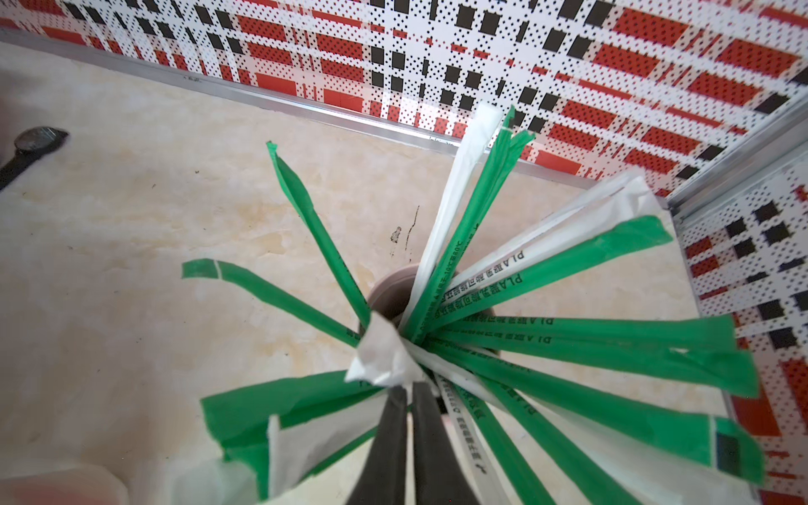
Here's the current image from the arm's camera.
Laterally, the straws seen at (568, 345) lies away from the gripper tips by 7.7 centimeters to the right.
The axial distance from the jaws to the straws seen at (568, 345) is 4.0 centimeters.
